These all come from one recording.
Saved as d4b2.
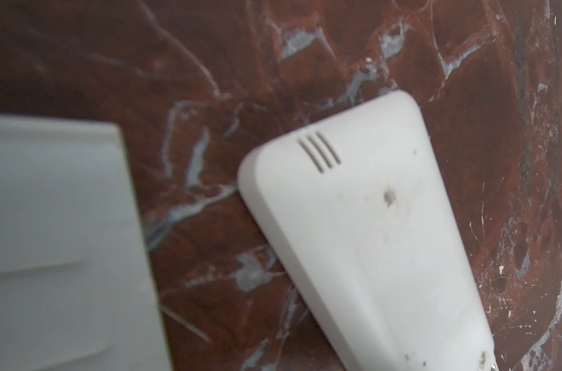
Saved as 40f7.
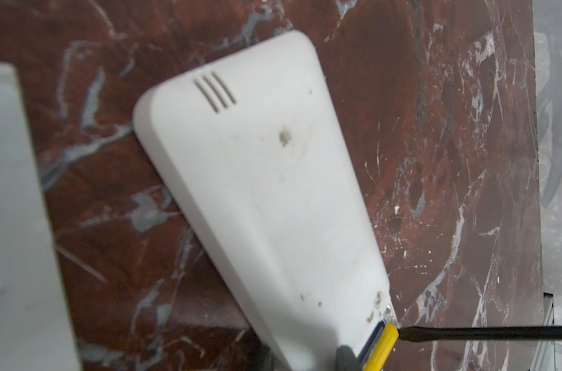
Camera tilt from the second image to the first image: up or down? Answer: up
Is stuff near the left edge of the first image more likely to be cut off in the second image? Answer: yes
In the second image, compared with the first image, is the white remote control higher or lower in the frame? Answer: higher
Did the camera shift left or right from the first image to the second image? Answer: right
